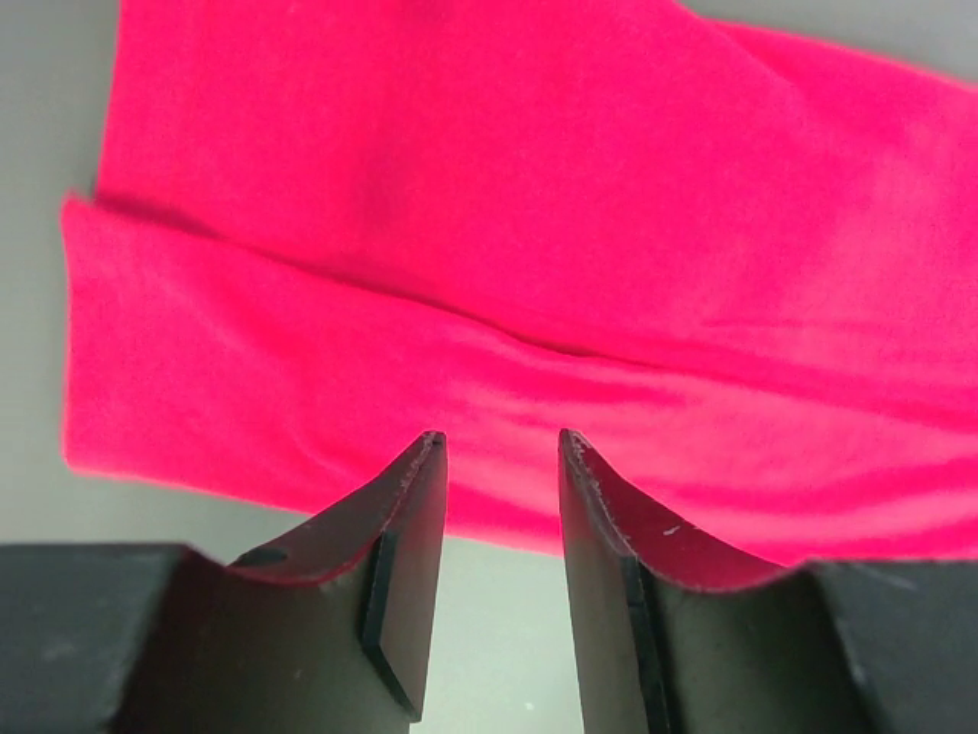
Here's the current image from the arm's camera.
From fingertips to the red cloth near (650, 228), what's the distance? No need to be exact. Reply in plain English. About 11 centimetres.
